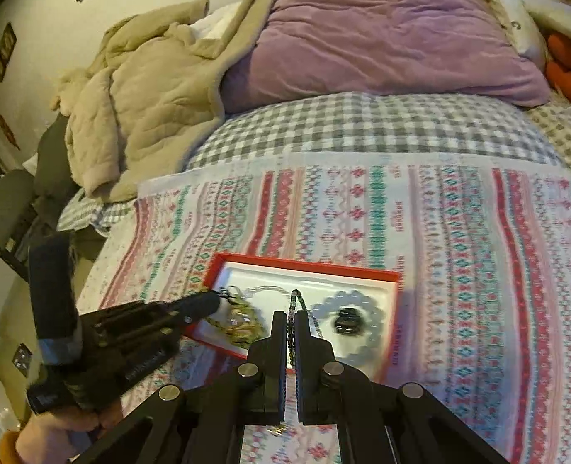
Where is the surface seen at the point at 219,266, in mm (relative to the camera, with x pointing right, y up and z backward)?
(-72, -37, -270)

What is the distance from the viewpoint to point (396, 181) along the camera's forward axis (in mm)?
298

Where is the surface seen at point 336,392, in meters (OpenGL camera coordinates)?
(0.016, -0.049, -0.067)

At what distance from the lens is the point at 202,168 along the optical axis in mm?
436

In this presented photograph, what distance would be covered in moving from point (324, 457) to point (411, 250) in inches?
9.07

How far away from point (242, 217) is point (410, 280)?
0.240 m

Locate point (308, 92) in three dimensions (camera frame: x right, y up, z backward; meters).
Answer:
(0.049, 0.314, -0.510)

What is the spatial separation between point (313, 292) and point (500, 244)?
0.740ft

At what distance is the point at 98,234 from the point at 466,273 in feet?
3.388

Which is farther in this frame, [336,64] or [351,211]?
[336,64]

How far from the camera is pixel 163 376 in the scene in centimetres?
25.0

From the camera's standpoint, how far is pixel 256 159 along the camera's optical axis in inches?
15.84

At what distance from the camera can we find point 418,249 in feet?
0.834

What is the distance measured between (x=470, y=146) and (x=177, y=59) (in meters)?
0.796

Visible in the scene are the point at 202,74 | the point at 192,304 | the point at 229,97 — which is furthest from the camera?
the point at 229,97

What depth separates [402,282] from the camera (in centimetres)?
24.2

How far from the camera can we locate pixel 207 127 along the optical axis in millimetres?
557

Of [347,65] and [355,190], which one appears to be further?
[347,65]

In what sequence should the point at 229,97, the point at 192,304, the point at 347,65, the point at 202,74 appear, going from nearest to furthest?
the point at 192,304, the point at 347,65, the point at 202,74, the point at 229,97

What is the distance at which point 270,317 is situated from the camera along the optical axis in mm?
229

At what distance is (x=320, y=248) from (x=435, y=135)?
0.828ft

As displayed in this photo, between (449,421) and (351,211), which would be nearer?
(449,421)

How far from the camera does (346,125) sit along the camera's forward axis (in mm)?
384
